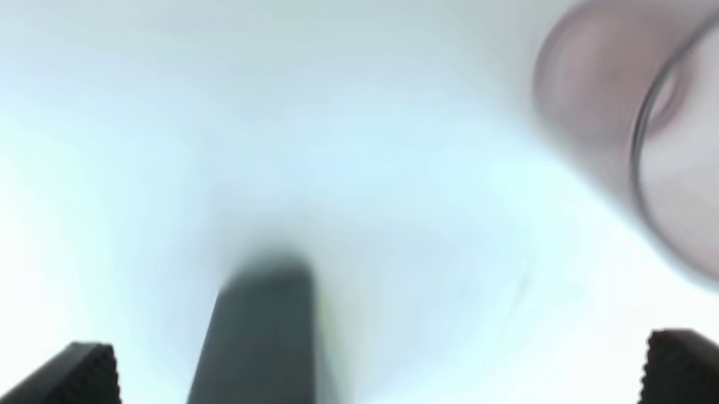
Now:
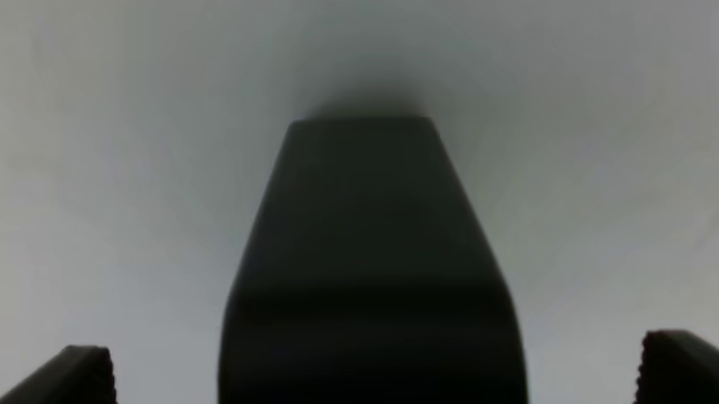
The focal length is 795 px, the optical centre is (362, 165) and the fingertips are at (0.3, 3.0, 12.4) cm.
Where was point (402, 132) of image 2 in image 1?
[288, 290]
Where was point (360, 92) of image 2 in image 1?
[264, 251]
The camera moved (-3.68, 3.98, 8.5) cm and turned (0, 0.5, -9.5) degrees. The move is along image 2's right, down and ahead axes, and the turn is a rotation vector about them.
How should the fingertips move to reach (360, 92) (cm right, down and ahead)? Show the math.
Match in image 1: (264, 251)
Lens distortion: small
With the camera's turn undone = (264, 251) rotated by (0, -0.5, 9.5) degrees = (244, 233)
Disparity in y = 233 − 92 = 141 px
Pixels from centre = 233 − 165 = 68 px
Depth = (focal length × move down − pixels from centre × move ahead) / disparity = (795 × 3.98 − 68 × 8.5) / 141 = (3164.1 − 578) / 141 = 2586.1 / 141 = 18.3 cm
Right of the camera = (x − centre x) × depth / focal length = (360 − 362) × 18.3 / 795 = 0.0 cm
Down from the camera = (y − centre y) × depth / focal length = (92 − 165) × 18.3 / 795 = -1.7 cm
Offset = (right, down, depth) − fingertips = (0.0, -1.7, 18.3) − (0.3, 3.0, 12.4) = (-0.3, -4.7, 5.9) cm
Between the fingers? no
